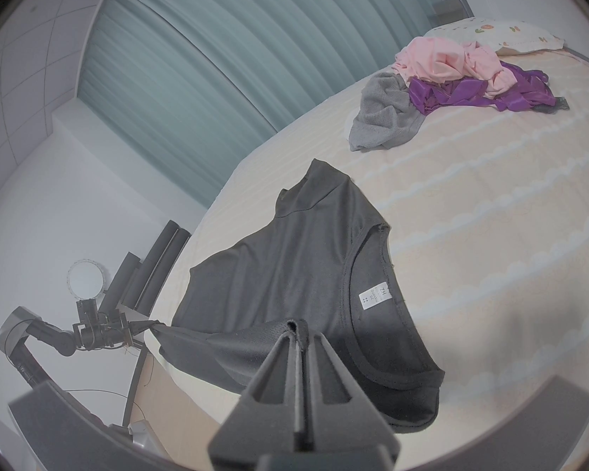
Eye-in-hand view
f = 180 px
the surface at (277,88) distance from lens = 4.0 feet
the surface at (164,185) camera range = 6.8 feet
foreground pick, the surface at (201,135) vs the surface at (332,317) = The surface at (332,317)
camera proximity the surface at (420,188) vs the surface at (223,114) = The surface at (420,188)
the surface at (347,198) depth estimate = 0.9 feet
